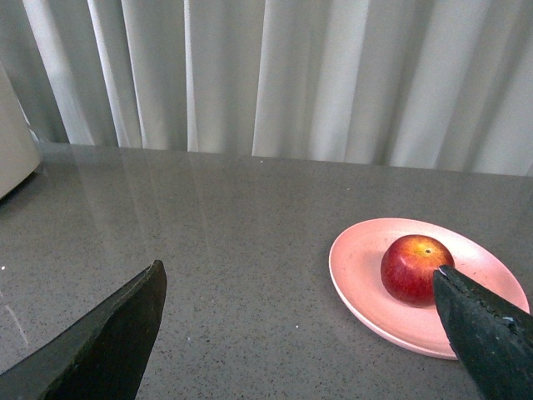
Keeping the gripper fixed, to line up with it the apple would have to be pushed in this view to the left.
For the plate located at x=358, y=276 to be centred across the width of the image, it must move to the left.
